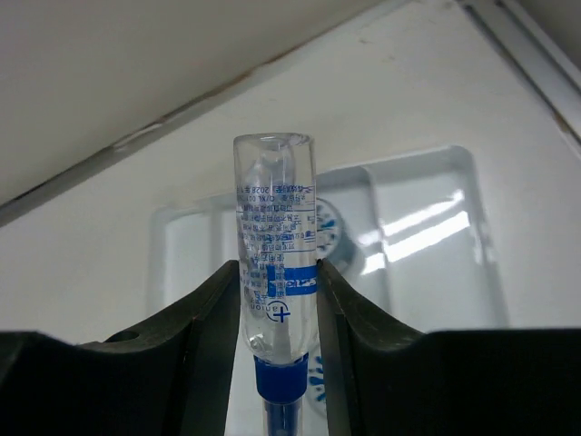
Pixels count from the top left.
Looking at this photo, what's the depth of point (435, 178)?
0.361 m
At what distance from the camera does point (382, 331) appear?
0.075 m
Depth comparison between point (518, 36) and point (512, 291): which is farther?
point (518, 36)
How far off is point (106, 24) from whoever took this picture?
0.384 m
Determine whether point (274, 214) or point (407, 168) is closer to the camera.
point (274, 214)
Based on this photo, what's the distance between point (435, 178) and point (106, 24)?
0.386 m
